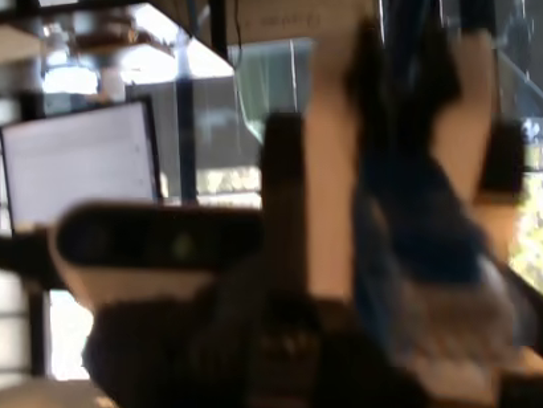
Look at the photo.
| line length pixel (9, 355) to pixel (147, 138) (cm) | 104 |
| spatial distance pixel (8, 370) to pixel (167, 15) (cm) | 142 |
| 3D distance between pixel (24, 60) and pixel (65, 150) (cm) | 26 |
| further back: pixel (24, 60) or pixel (8, 370) | pixel (8, 370) |
| pixel (25, 364) depth estimate (cm) | 261 |
| distance camera to pixel (9, 355) (cm) | 264 |
| camera depth of pixel (65, 150) (cm) | 216 |
| pixel (147, 138) distance to camera (cm) | 202 |
